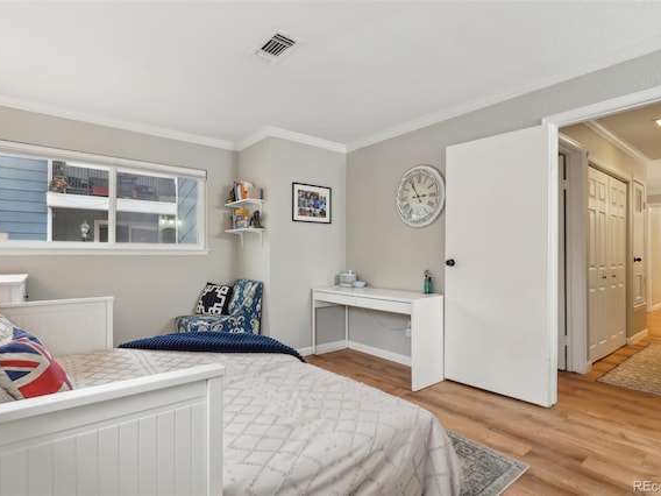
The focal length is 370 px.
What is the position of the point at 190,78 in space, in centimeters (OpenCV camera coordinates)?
(-106, -128, 279)

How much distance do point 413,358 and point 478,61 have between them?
89.9 inches

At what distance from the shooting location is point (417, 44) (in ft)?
7.63

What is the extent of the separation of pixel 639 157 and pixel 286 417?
556 centimetres

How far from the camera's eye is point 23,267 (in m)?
3.20

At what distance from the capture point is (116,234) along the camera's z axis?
3.73 m

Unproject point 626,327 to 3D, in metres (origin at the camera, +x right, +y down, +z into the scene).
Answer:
(3.56, 0.96, 4.34)

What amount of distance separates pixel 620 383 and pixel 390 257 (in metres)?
2.31

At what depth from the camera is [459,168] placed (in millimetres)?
3181

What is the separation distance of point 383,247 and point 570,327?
1.96 meters

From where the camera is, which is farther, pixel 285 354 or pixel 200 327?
pixel 200 327

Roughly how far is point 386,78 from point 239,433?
8.41 feet

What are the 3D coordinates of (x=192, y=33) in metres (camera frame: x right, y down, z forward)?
(-0.83, -1.29, 2.22)

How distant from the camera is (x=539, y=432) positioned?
7.54ft

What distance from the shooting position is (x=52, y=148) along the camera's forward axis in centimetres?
336

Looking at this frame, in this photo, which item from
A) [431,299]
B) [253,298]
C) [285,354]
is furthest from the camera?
[253,298]

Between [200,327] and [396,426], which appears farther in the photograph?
[200,327]

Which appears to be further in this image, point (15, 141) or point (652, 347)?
point (652, 347)

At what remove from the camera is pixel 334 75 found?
2732 millimetres

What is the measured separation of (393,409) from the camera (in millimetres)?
1483

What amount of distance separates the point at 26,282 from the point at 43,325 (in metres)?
1.34

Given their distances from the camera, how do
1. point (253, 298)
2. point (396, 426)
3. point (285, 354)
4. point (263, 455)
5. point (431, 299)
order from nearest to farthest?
point (263, 455) → point (396, 426) → point (285, 354) → point (431, 299) → point (253, 298)

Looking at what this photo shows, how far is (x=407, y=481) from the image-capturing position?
1.34m
